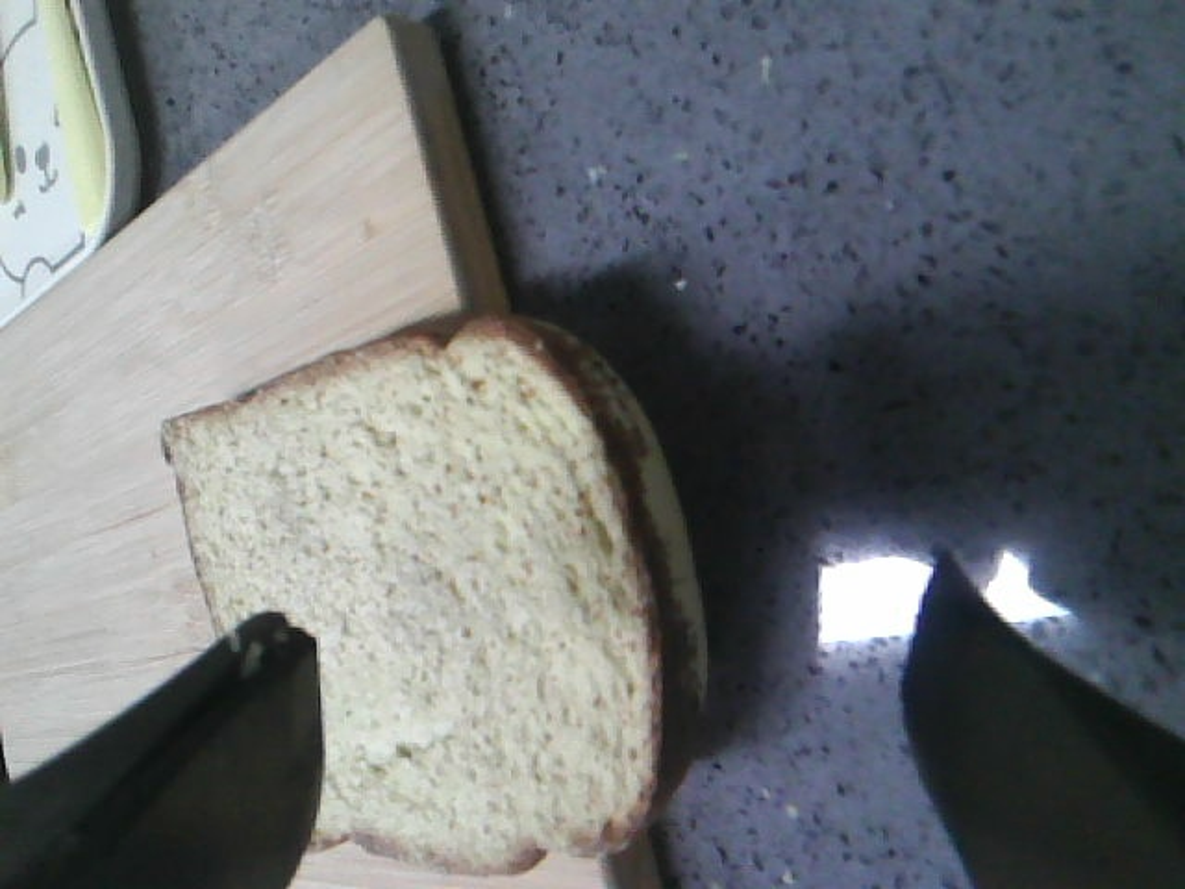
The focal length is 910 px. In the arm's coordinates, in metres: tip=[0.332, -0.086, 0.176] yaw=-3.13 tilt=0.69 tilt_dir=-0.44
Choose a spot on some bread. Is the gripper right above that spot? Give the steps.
Bread: at (450, 504)
Going straight down, the gripper lands at: (827, 565)
Gap right in the image ≈ -0.064 m
Gap up in the image ≈ 0.012 m
Image right, in the arm's axes = (cos(yaw), sin(yaw)) = (cos(-3.13), sin(-3.13)) = (-1.000, -0.012)
Image up, in the arm's axes = (-sin(yaw), cos(yaw)) = (0.012, -1.000)
Move = gap right · image right + gap up · image up = -0.064 · (-1.000, -0.012) + 0.012 · (0.012, -1.000) = (0.064, -0.011) m
Goal = tip + move = (0.332, -0.086) + (0.064, -0.011) = (0.396, -0.097) m
Distance to move = √(0.064² + (-0.011)²) = 0.065 m
Lined up (within 0.02 m)? 0.065 ≥ 0.02, so no
